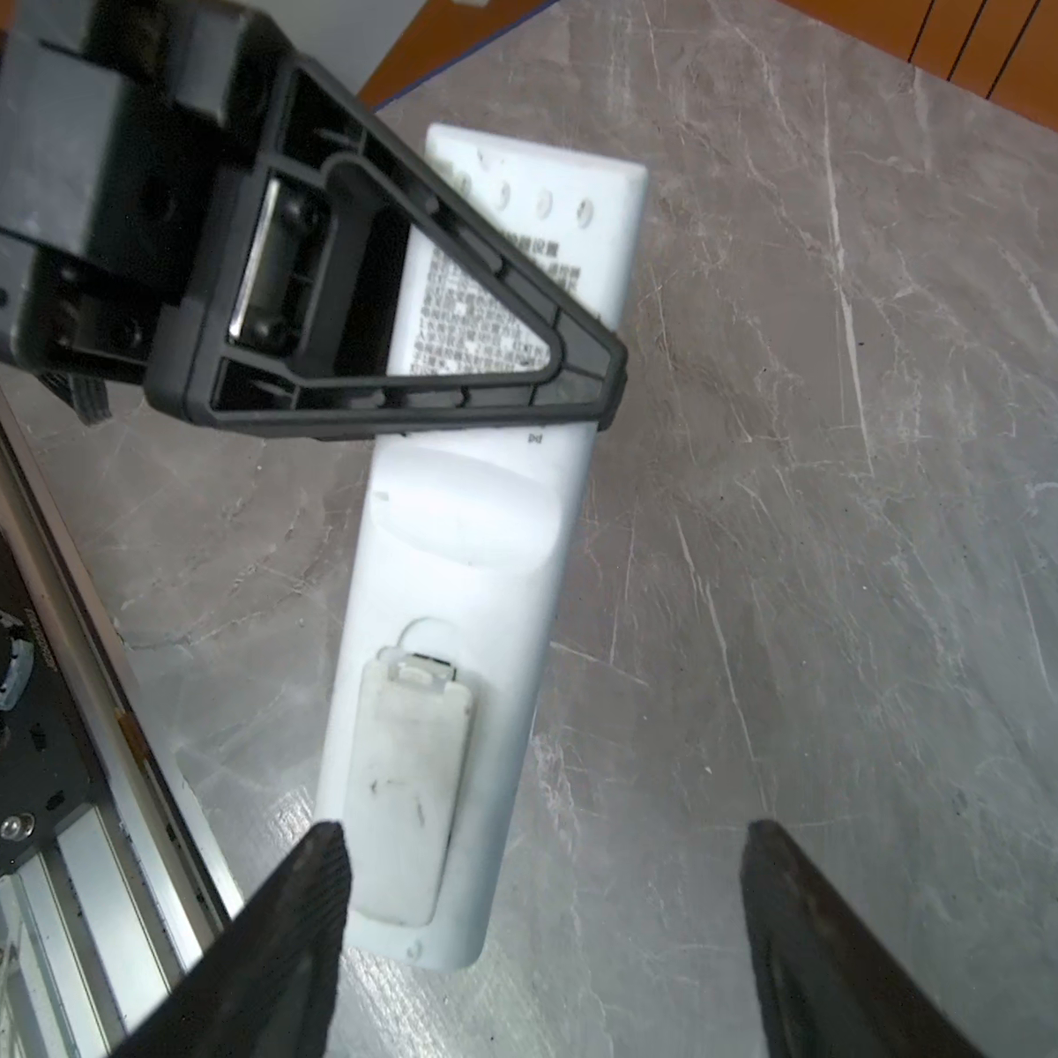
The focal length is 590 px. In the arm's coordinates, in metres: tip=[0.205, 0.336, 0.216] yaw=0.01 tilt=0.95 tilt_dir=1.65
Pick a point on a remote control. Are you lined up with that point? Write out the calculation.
Remote control: pixel (459, 569)
Where the gripper would land, going straight down: (590, 844)
Error right in the image: about -0.020 m
Error up in the image: about 0.051 m
Image right, in the arm's axes = (cos(yaw), sin(yaw)) = (cos(0.01), sin(0.01)) = (1.000, 0.010)
Image up, in the arm's axes = (-sin(yaw), cos(yaw)) = (-0.010, 1.000)
Move = error right * image right + error up * image up = -0.020 * (1.000, 0.010) + 0.051 * (-0.010, 1.000) = (-0.021, 0.051) m
Target = tip + move = (0.205, 0.336) + (-0.021, 0.051) = (0.184, 0.387) m
Distance to move = sqrt((-0.021)^2 + 0.051^2) = 0.055 m
Lined up (within 0.02 m)? 0.055 >= 0.02, so no
